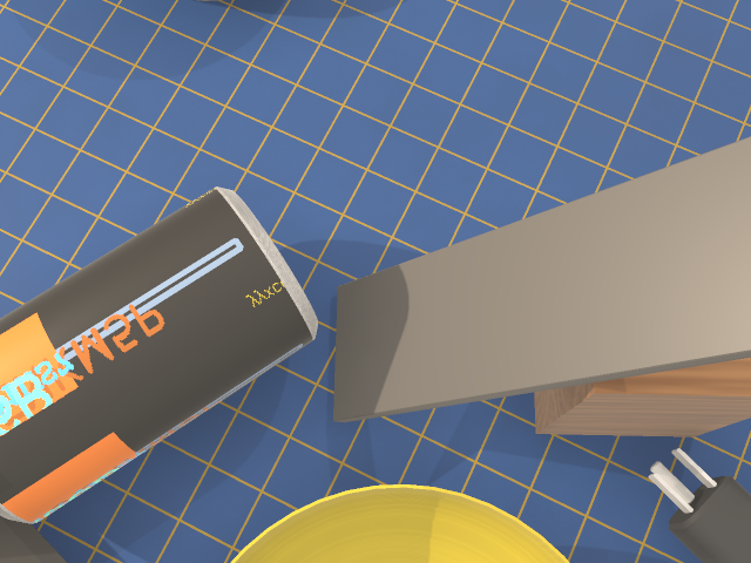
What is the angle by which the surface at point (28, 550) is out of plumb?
39 deg.

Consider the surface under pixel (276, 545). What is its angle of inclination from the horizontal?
55 deg.

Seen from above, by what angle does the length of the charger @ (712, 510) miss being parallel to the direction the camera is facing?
44 deg.

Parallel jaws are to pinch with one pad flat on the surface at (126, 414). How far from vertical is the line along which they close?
50 deg.

